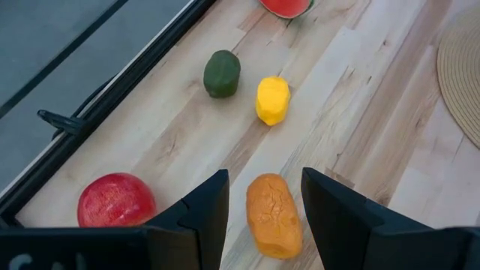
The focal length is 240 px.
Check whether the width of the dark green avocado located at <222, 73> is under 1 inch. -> nope
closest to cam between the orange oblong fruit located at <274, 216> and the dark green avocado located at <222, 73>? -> the orange oblong fruit
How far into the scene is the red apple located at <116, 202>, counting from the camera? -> 25.8 centimetres
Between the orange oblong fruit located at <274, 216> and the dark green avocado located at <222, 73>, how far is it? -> 20.3 centimetres
